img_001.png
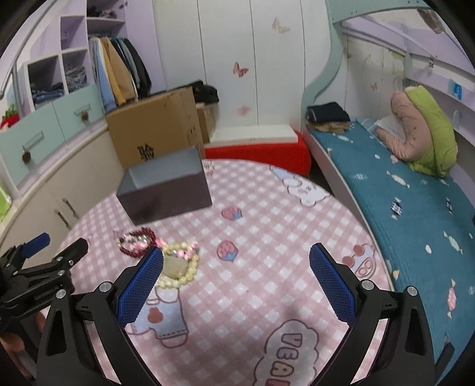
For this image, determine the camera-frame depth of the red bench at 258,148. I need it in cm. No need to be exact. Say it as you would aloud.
One hundred twenty-five centimetres
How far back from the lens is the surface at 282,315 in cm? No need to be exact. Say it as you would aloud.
Sixteen centimetres
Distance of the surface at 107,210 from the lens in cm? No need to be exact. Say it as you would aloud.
Thirty-two centimetres
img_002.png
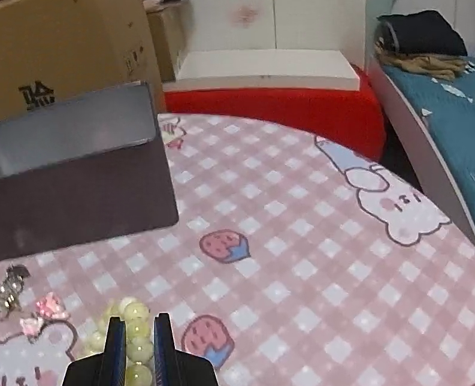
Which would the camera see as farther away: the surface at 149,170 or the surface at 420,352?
The surface at 149,170
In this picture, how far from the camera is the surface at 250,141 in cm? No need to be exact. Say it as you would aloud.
Thirty-two centimetres
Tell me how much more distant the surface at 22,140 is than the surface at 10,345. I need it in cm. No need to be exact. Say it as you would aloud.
Nine centimetres
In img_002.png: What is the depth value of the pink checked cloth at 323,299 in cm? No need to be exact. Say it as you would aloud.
Twenty centimetres
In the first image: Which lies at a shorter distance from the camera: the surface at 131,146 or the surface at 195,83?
The surface at 131,146
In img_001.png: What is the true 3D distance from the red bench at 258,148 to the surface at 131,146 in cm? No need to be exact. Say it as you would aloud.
Eighty-two centimetres
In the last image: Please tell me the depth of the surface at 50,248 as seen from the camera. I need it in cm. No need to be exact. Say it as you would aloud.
Twenty-three centimetres
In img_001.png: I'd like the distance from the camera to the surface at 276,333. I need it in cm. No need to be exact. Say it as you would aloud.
Fourteen centimetres
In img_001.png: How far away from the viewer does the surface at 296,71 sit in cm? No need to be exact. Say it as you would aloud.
One hundred fourteen centimetres
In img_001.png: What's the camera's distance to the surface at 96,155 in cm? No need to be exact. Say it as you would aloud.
Seventy-six centimetres
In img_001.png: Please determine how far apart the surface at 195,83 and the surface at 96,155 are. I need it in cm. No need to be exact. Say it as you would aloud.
Seventy-six centimetres
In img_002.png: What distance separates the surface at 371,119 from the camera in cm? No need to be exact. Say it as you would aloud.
One hundred twenty-three centimetres
